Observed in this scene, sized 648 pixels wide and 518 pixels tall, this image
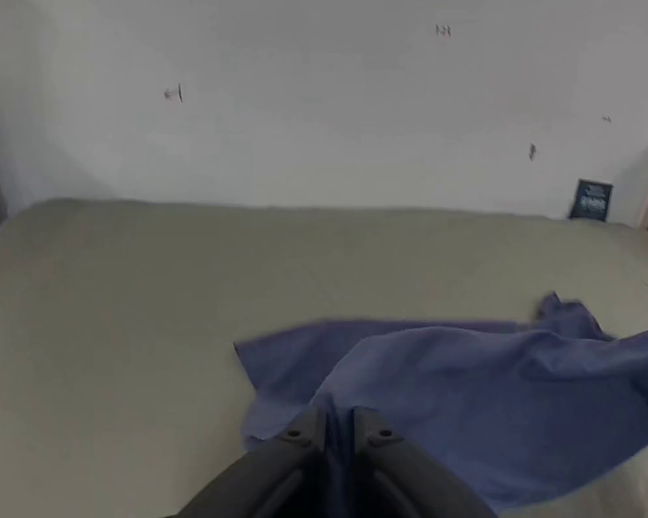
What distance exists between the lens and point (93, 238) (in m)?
0.671

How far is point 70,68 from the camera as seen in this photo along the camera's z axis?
72.2 centimetres

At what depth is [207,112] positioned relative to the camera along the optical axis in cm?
82.5

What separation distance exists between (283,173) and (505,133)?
0.615 metres

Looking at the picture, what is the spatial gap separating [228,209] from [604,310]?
0.832m

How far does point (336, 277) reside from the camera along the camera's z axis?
2.005 feet

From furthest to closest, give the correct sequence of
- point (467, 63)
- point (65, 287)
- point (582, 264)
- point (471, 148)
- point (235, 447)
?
point (471, 148), point (467, 63), point (582, 264), point (65, 287), point (235, 447)

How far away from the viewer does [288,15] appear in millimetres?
724

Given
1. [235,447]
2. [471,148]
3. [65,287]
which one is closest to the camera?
[235,447]

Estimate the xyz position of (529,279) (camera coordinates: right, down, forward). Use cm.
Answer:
(39.8, 4.0, 64.1)

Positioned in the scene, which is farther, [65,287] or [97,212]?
[97,212]

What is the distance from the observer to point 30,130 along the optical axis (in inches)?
30.87

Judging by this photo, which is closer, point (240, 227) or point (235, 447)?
point (235, 447)

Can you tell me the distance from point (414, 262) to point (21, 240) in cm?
84.0

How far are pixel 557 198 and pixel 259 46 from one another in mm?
975

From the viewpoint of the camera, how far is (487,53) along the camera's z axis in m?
0.783

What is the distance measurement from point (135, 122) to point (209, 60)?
24.7 centimetres

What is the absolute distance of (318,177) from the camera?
92.9 centimetres

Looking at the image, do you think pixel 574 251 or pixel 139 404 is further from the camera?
pixel 574 251

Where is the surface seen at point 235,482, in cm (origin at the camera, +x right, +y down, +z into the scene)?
(-2.0, 4.9, 7.1)

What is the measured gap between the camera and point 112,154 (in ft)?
2.794

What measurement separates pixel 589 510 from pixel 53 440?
561 mm

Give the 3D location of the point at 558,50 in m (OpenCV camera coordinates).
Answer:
(0.641, -0.581, 0.772)
